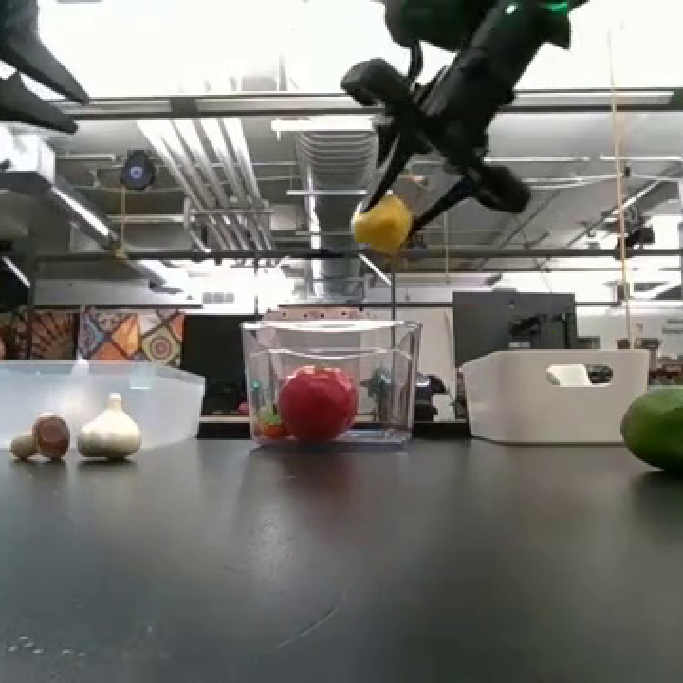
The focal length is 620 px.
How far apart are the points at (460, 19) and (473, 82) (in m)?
0.066
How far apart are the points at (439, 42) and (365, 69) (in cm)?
10.3
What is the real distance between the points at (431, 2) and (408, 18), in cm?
2.4
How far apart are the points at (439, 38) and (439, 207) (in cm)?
14.5
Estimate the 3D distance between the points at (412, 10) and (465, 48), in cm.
6.4
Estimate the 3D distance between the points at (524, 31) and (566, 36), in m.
0.036
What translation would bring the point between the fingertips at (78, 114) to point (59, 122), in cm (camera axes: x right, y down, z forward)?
-1.7, 0.6, 0.1
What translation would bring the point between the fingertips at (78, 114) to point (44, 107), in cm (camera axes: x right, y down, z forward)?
-3.0, -0.7, 0.3
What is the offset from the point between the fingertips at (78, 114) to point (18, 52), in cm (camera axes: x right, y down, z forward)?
-2.6, -2.8, -5.4
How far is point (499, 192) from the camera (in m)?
0.526
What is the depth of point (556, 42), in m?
0.513
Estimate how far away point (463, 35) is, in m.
0.536
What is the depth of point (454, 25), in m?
0.524
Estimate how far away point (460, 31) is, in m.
0.526
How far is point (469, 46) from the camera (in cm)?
50.5
